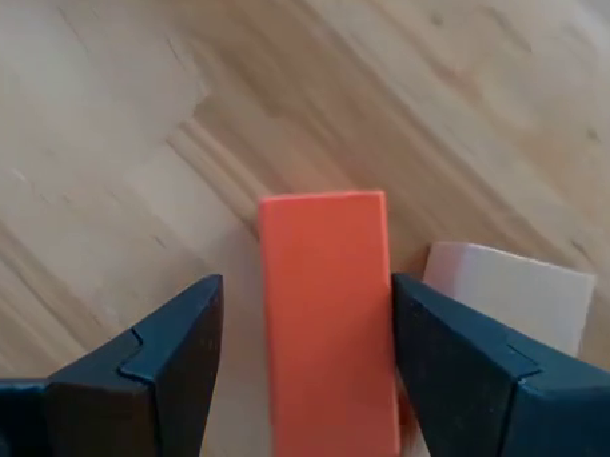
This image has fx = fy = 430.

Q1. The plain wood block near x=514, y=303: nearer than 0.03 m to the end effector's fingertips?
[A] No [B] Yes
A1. [A] No

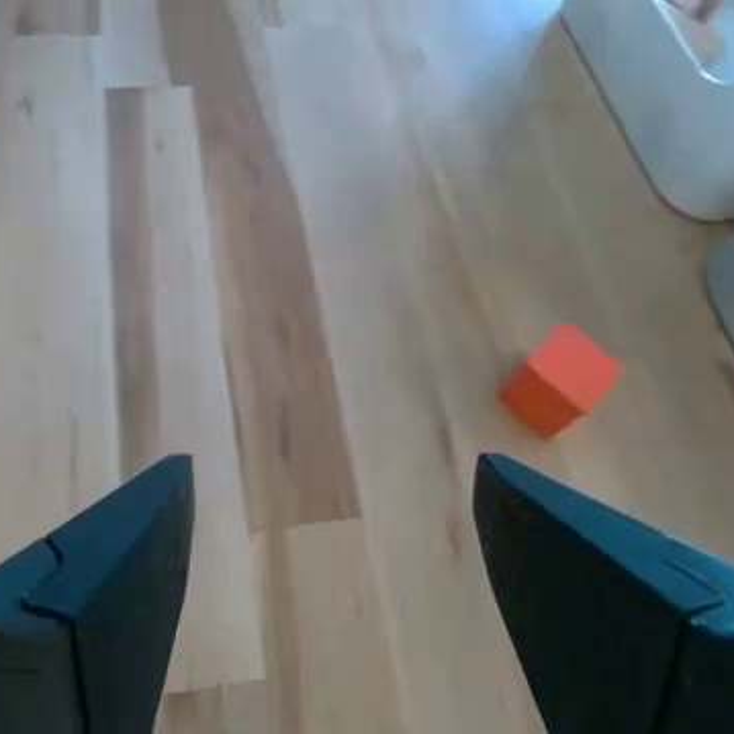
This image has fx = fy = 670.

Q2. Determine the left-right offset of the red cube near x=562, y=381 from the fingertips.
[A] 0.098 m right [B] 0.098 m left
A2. [A] 0.098 m right

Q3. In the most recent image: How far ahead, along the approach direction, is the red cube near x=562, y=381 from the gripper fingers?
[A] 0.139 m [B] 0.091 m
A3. [A] 0.139 m

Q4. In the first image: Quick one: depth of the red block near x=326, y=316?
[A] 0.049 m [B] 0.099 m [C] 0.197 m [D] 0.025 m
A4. [B] 0.099 m

